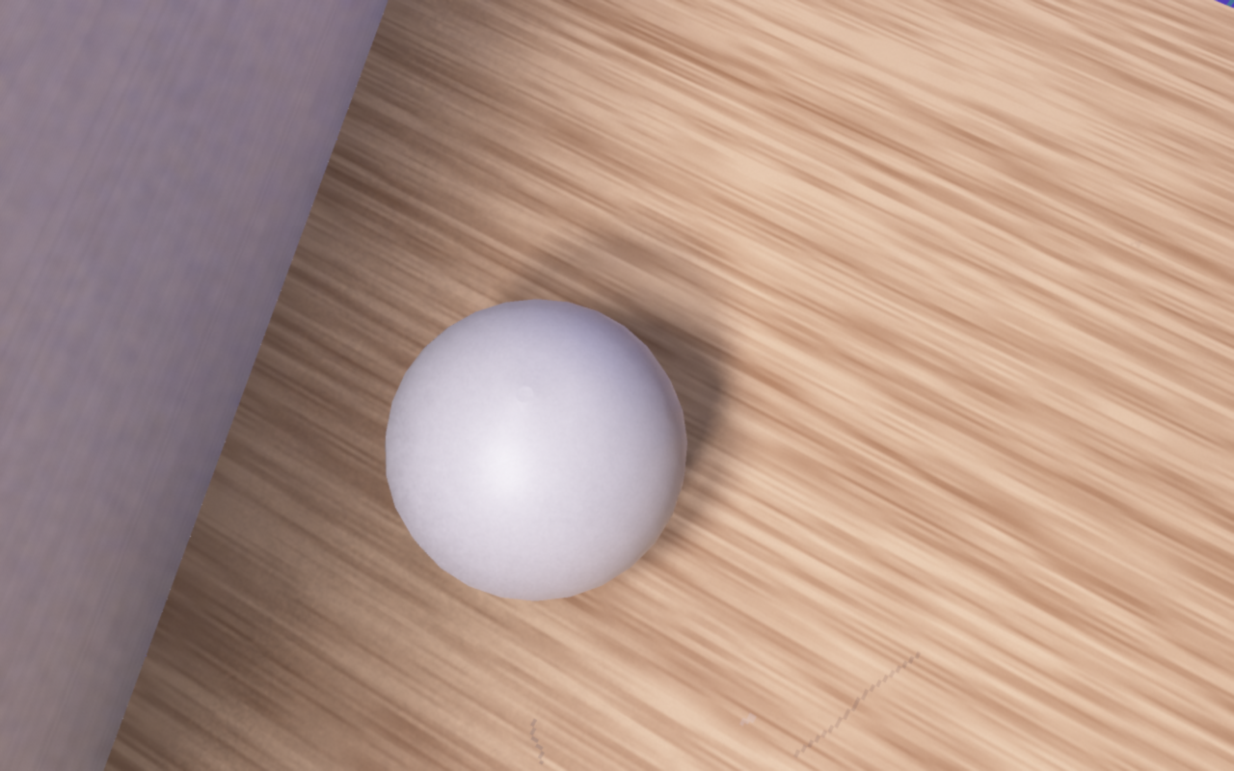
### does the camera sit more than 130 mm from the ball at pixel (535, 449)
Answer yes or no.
Yes

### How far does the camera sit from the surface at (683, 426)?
It's about 201 mm away.

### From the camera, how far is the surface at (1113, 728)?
Somewhere near 214 mm.

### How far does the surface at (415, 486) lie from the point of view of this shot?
The surface at (415, 486) sits about 186 mm away.

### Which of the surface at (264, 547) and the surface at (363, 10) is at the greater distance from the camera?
I think the surface at (363, 10).

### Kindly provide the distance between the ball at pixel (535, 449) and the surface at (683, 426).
They're about 35 mm apart.

